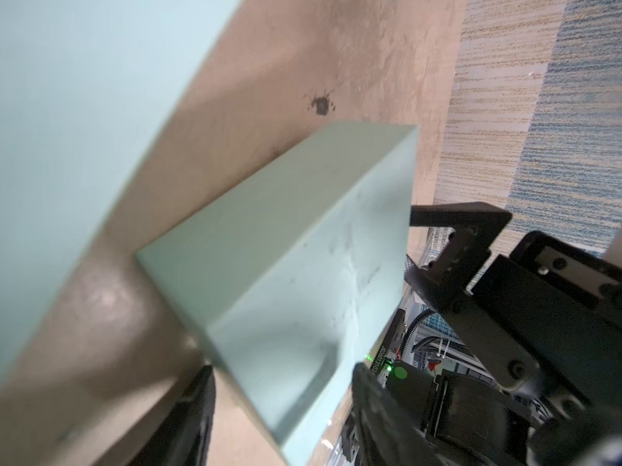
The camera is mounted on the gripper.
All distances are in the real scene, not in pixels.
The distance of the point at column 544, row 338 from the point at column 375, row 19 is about 17.2 centimetres.
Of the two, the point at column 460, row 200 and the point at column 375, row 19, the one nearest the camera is the point at column 375, row 19.
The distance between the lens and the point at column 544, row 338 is 13.6 centimetres.
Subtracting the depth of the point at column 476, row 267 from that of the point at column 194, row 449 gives -10.1 centimetres.
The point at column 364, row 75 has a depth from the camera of 14.5 centimetres.
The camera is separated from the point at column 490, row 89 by 40.0 centimetres.
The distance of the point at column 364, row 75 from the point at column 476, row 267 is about 12.0 centimetres.
